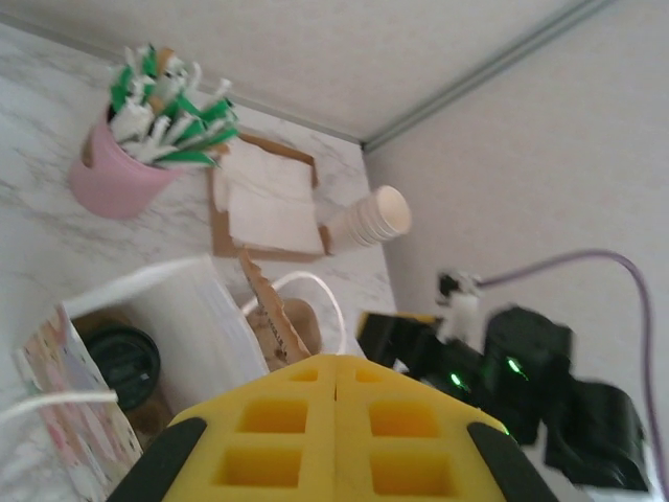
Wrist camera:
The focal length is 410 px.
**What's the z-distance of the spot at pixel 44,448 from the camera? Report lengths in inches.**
17.2 inches.

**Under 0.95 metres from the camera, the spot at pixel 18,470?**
Yes.

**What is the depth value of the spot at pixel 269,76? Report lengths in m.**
0.779 metres.

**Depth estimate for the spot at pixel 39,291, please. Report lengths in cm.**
47.8 centimetres.

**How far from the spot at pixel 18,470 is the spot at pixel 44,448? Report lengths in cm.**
2.6 centimetres.

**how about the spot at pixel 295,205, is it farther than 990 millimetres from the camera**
No.

